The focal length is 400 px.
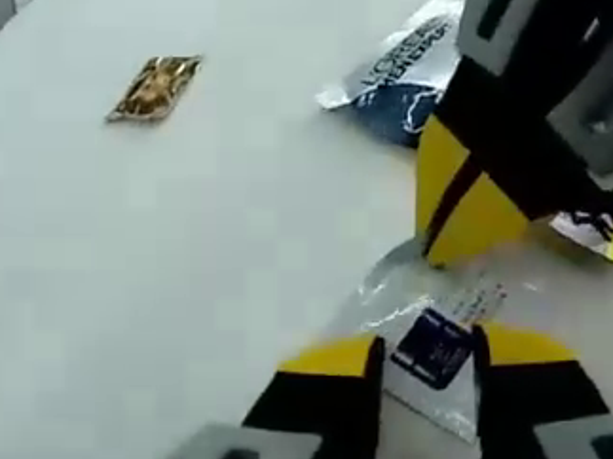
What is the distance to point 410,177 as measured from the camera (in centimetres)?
16.2

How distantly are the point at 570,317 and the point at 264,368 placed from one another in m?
0.111

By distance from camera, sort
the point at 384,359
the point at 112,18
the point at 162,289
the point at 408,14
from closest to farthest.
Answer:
1. the point at 384,359
2. the point at 162,289
3. the point at 408,14
4. the point at 112,18

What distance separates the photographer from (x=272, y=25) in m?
0.252

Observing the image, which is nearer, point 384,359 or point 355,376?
point 355,376

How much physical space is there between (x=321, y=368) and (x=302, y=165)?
110 millimetres

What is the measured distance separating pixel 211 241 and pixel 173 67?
6.02 inches

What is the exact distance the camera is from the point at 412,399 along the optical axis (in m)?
0.123

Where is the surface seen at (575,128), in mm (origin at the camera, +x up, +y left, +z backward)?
(23, -64, -78)

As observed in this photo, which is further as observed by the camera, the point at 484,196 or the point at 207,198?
the point at 207,198

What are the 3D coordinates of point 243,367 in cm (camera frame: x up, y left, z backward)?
(-5.3, 2.6, -14.7)

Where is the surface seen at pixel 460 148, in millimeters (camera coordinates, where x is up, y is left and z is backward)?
(24, -46, -111)

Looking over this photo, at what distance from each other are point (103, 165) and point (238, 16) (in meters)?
0.151

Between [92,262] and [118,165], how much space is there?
0.064m

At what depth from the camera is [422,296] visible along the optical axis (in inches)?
5.41

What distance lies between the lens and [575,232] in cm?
12.6

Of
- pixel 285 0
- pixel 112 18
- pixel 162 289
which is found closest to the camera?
pixel 162 289

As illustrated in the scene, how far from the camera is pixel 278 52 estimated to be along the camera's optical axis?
0.234 metres

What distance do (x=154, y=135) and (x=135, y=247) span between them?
2.98 inches

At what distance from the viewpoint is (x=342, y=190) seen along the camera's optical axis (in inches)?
6.69

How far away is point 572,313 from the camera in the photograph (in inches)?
4.55

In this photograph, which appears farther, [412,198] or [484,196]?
[412,198]

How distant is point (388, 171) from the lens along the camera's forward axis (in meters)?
0.167
